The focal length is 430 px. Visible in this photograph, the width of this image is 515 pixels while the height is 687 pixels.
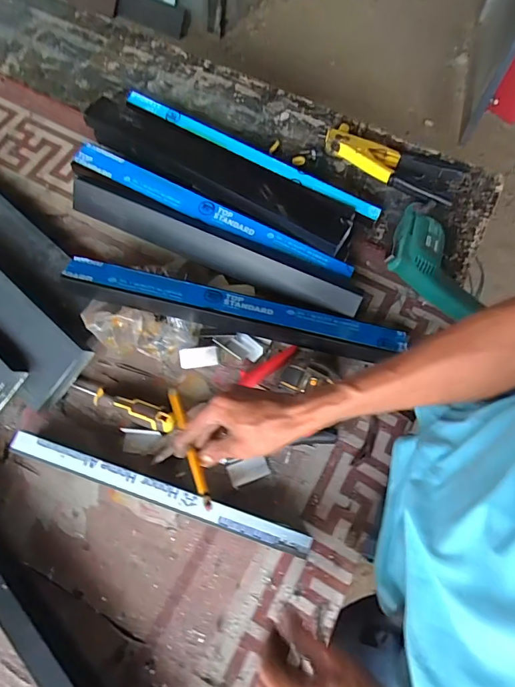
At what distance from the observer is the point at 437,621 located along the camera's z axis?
321 millimetres

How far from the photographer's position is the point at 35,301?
0.553 m

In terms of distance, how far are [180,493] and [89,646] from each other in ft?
0.583

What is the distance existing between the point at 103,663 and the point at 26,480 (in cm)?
22.1

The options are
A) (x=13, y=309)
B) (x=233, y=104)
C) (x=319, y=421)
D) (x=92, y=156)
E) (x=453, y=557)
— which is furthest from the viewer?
(x=233, y=104)

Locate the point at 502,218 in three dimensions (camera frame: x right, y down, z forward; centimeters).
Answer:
(92.1, -47.0, 160.6)

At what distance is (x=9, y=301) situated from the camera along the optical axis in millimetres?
557

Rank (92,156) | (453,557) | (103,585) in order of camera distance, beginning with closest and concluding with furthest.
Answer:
1. (453,557)
2. (103,585)
3. (92,156)

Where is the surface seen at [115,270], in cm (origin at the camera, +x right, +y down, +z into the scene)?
(-19.0, -9.8, 57.1)

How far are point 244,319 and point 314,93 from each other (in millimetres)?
2377

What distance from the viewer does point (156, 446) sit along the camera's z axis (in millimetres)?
532

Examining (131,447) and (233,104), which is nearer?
(131,447)

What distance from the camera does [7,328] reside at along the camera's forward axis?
554 mm

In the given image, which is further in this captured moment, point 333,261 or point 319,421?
point 333,261

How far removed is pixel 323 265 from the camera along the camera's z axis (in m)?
0.617

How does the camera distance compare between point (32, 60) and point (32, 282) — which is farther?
point (32, 60)

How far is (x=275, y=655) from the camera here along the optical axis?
0.376 metres

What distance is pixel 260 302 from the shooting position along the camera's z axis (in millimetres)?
569

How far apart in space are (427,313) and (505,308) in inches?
10.32

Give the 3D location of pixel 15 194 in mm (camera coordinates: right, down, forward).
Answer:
(-386, -237, 681)

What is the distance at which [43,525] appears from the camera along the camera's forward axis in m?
0.505

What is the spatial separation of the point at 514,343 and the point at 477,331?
0.095 feet

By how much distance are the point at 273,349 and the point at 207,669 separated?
1.221ft
